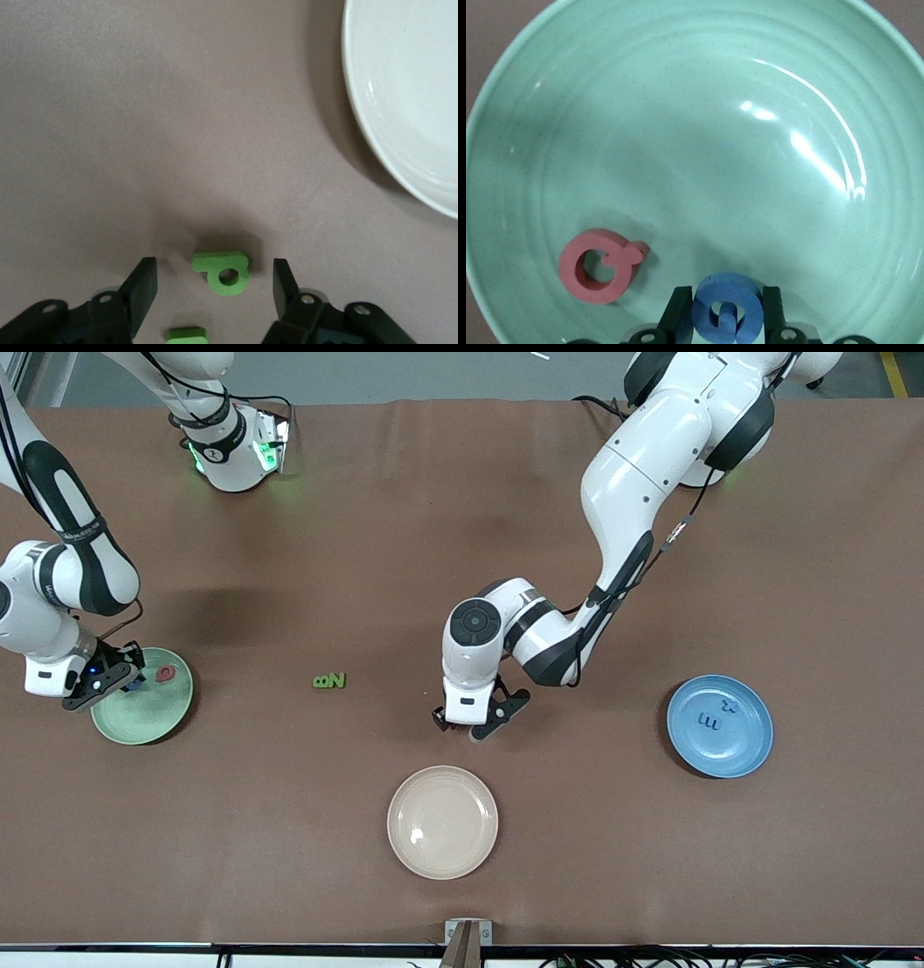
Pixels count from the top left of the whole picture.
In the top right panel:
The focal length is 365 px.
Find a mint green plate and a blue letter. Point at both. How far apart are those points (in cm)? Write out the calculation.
Mint green plate: pixel (730, 118), depth: about 15.5 cm
Blue letter: pixel (726, 309), depth: about 14.4 cm
Offset across the image: about 7.7 cm
Depth offset = 15.5 - 14.4 = 1.1 cm
Distance = sqrt(offset across the image^2 + depth offset^2) = sqrt(7.7^2 + 1.1^2) = 7.8 cm
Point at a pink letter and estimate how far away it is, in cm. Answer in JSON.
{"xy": [597, 267], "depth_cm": 16.2}
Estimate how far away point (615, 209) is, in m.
0.159
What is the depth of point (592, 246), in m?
0.156
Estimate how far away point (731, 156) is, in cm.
15.7
